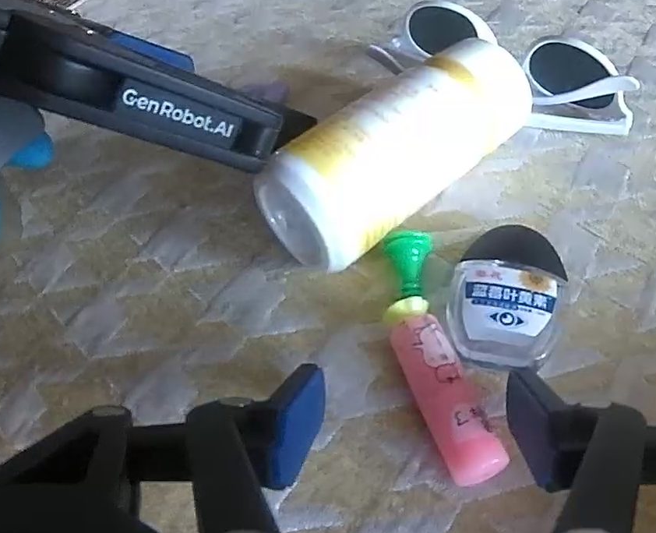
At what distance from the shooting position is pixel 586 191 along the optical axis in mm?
216

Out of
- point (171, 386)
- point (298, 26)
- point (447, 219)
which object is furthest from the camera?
point (298, 26)

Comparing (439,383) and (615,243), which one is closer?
(439,383)

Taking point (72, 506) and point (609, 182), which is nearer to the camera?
point (72, 506)

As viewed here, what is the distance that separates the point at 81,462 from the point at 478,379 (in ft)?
0.421

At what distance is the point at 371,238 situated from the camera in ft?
0.620

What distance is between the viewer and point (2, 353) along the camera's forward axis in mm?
203

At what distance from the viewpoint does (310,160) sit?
0.179 m

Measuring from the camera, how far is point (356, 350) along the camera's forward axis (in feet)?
0.614

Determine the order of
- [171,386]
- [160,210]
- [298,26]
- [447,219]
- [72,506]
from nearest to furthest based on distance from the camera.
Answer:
1. [72,506]
2. [171,386]
3. [447,219]
4. [160,210]
5. [298,26]

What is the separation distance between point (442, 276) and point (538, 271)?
3.4 cm

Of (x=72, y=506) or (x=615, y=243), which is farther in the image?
(x=615, y=243)

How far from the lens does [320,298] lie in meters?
0.201

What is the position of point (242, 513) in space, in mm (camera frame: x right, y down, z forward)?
(-11, 29, 64)

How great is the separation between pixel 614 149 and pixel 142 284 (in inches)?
8.08

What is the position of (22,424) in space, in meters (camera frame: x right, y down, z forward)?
(-0.112, 0.056, 0.183)

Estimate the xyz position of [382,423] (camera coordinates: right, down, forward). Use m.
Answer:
(0.016, 0.048, 0.171)

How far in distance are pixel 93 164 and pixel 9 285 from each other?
72 millimetres

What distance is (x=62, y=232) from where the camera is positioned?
23.7 centimetres

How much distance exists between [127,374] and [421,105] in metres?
0.137

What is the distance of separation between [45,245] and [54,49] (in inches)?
4.90

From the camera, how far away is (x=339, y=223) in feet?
0.588

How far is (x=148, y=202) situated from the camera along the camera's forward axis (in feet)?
0.790
